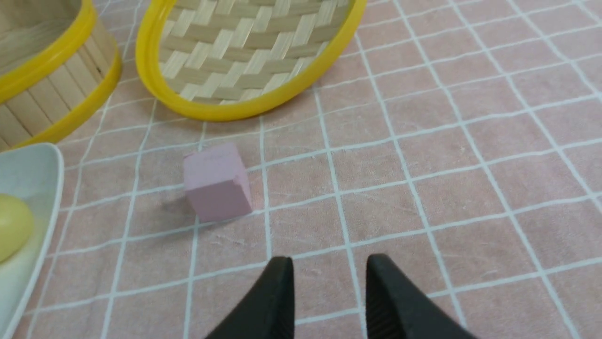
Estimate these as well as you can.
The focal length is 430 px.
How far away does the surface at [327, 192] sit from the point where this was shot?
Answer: 286 mm
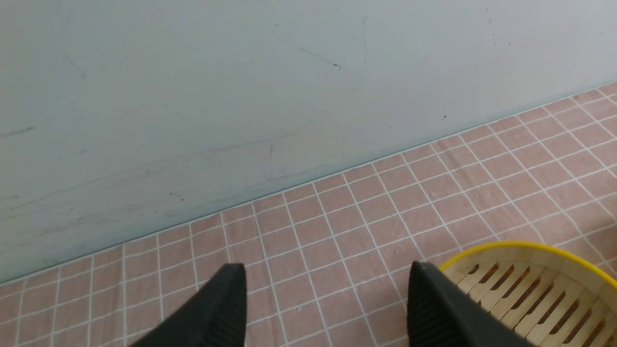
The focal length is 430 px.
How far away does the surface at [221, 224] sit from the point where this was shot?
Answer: 652 mm
